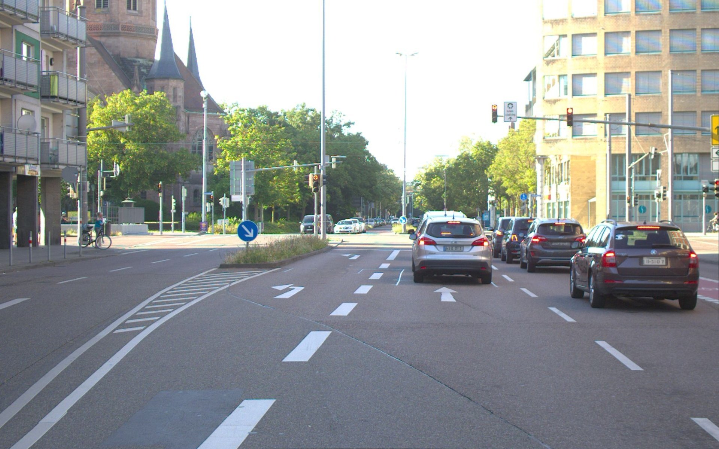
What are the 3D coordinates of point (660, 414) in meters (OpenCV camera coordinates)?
(2.29, 1.46, 9.69)

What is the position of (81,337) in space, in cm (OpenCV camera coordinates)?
(-333, 141, 1549)

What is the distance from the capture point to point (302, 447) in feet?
26.4

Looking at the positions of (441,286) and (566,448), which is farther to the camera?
(441,286)

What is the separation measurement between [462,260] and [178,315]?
10.8m

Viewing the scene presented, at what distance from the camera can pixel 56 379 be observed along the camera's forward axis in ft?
37.7

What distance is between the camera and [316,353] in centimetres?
1338

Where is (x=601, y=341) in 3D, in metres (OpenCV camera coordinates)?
(2.91, 1.44, 15.29)

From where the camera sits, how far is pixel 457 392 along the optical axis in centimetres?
1053

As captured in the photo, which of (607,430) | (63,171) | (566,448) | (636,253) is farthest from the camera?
(63,171)

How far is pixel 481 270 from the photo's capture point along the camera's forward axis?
29.0 metres

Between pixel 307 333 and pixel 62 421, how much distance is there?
21.1 feet

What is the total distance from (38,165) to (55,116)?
214 inches

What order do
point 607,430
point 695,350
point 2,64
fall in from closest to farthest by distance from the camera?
point 607,430 → point 695,350 → point 2,64

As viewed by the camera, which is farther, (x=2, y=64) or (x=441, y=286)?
(x=2, y=64)

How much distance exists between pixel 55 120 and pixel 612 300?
136 ft

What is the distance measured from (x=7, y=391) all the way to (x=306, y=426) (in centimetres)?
338

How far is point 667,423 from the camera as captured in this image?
367 inches

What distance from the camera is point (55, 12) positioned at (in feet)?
181

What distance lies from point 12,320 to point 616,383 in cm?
989

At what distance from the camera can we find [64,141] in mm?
58615

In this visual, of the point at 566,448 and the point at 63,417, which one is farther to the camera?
the point at 63,417

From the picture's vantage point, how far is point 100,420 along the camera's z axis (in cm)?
923
